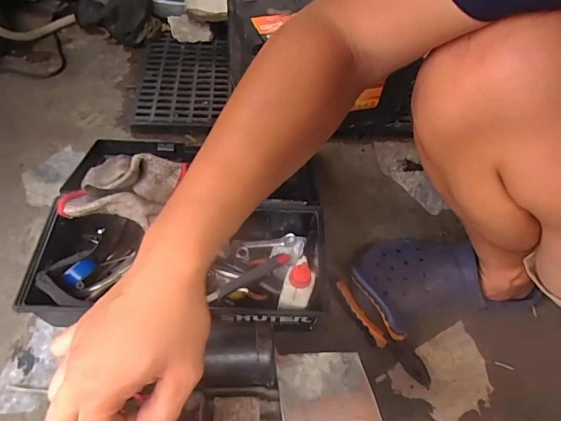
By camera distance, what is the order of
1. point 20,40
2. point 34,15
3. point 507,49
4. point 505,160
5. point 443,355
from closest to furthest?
point 507,49, point 505,160, point 443,355, point 20,40, point 34,15

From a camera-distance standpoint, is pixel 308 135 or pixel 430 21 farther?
pixel 308 135

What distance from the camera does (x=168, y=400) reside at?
10.44 inches

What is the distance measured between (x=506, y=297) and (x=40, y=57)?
39.47 inches

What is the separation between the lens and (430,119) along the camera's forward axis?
311 mm

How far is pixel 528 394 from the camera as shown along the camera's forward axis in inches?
21.42

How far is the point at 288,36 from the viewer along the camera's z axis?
0.303 metres

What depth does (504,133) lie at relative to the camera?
0.898ft

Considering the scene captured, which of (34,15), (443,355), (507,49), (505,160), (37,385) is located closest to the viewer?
(507,49)

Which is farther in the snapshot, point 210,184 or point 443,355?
point 443,355

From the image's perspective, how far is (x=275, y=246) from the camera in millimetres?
614

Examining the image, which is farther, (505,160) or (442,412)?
(442,412)

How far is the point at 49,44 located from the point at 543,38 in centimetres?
103.8

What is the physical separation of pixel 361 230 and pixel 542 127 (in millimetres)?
414

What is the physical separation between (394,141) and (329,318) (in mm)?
402

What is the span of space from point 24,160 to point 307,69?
633 millimetres

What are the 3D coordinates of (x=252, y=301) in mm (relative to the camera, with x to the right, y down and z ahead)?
(-39, 127, 558)

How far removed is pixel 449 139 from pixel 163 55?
2.409 ft

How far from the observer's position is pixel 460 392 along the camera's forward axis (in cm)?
53.8

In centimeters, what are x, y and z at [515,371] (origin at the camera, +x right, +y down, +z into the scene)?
(32.9, 22.6, 55.9)

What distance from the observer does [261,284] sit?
561 millimetres

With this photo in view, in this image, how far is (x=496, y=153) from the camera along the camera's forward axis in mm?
290

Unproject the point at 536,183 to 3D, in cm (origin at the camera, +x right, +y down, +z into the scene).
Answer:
(18.6, -1.9, 29.1)
